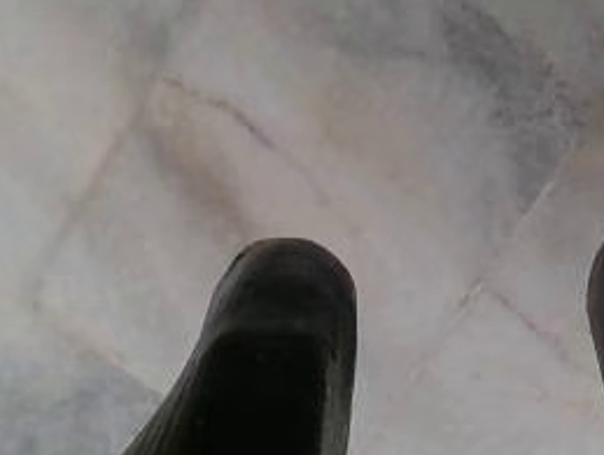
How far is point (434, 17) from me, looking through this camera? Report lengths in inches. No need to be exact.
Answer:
26
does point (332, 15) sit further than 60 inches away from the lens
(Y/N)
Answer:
N
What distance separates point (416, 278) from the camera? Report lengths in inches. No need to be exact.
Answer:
26
